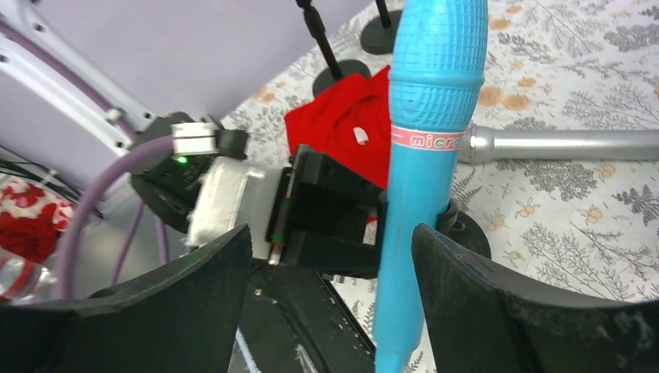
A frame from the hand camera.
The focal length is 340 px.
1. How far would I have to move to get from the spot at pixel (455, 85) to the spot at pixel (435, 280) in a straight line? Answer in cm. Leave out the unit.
8.7
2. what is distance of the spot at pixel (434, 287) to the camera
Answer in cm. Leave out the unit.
11.7
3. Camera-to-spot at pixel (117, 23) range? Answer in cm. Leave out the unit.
54.9
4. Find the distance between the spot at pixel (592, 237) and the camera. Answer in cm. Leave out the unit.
34.0
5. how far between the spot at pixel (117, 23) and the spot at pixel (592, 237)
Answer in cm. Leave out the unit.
73.0
